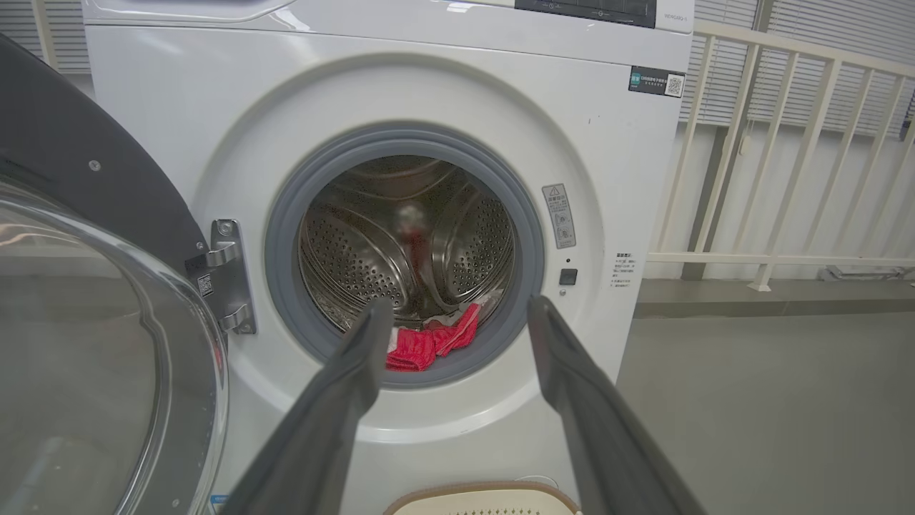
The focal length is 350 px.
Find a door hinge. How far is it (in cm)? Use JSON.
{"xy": [217, 272], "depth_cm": 35.1}
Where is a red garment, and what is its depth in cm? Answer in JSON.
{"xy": [424, 344], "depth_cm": 49.3}
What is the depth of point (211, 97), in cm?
31.3
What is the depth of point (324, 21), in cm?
30.9
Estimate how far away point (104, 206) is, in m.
0.22
